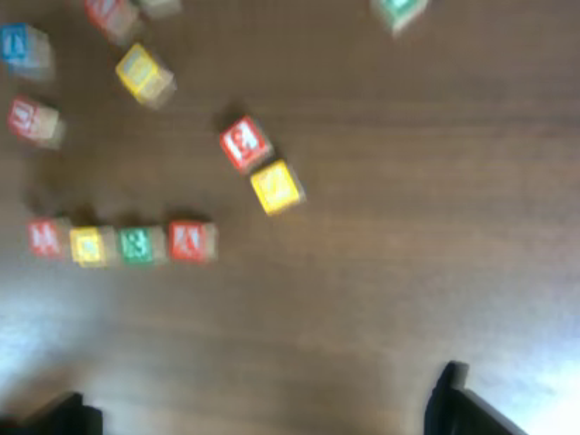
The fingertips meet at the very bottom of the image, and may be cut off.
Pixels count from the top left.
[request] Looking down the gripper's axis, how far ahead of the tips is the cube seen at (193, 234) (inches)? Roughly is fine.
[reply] 11 inches
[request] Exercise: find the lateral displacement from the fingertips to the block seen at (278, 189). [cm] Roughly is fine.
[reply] Right: 3 centimetres
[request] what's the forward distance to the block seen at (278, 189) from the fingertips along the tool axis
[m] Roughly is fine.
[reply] 0.28 metres
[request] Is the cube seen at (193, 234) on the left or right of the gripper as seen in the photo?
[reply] Left
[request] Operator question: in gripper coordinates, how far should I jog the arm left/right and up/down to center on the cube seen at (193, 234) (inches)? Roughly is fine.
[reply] Left: 2 inches, then down: 3 inches
